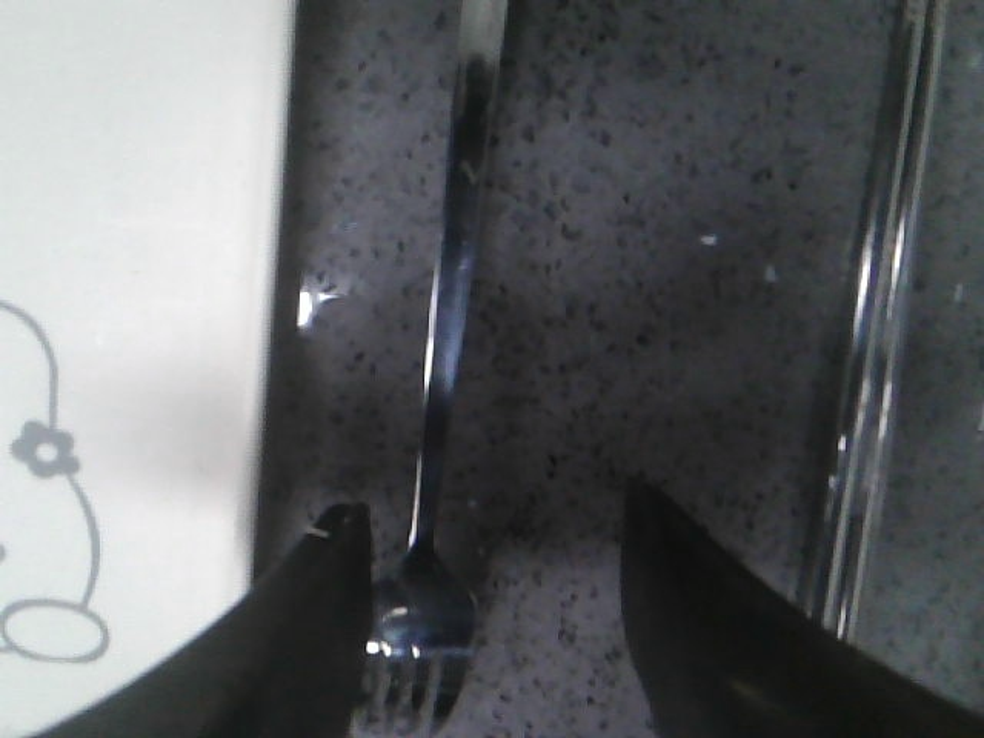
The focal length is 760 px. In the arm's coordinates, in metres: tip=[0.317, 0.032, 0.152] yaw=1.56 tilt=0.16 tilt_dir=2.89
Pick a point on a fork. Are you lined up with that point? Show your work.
Fork: pixel (418, 649)
Spot straight below the gripper: (497, 471)
Error right in the picture ~ -0.017 m
Error up in the picture ~ -0.032 m
Picture right, in the arm's axes = (cos(yaw), sin(yaw)) = (cos(1.56), sin(1.56)) = (0.011, 1.000)
Picture up, in the arm's axes = (-sin(yaw), cos(yaw)) = (-1.000, 0.011)
Move = error right * picture right + error up * picture up = -0.017 * (0.011, 1.000) + (-0.032) * (-1.000, 0.011) = (0.032, -0.017) m
Goal = tip + move = (0.317, 0.032) + (0.032, -0.017) = (0.349, 0.015) m
Length of the move = sqrt(0.032**2 + (-0.017)**2) = 0.036 m
Lined up (within 0.02 m)? 0.036 >= 0.02, so no
